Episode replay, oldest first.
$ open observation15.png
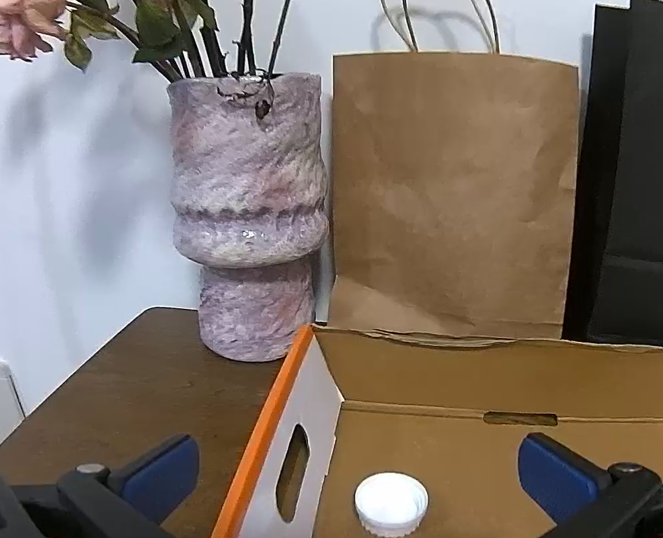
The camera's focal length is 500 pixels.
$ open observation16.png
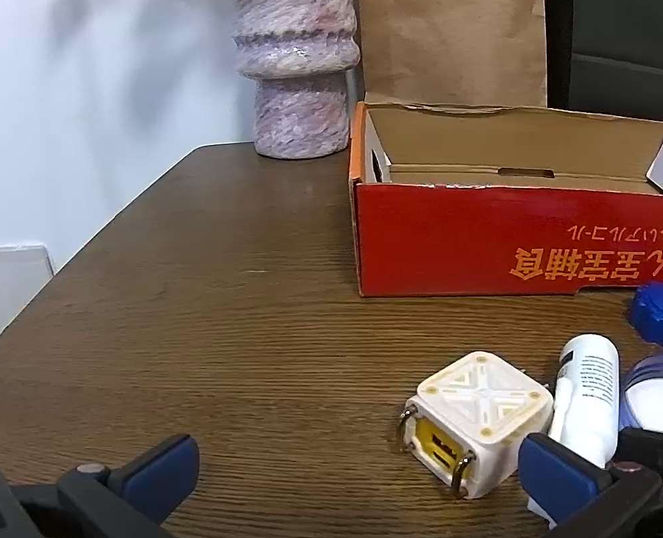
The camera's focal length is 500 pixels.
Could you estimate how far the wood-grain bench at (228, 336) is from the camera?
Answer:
27.2 cm
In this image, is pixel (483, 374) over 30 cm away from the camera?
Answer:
No
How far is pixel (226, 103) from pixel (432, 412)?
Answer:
57.3 cm
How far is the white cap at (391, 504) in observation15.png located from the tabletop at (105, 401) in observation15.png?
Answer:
25.4 cm
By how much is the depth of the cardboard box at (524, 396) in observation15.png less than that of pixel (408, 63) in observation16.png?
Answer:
17.5 cm
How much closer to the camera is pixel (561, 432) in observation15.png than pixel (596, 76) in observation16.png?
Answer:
10.7 cm
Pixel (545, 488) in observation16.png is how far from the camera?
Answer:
11.0 cm
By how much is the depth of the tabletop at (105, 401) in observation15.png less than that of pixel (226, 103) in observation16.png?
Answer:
26.2 cm
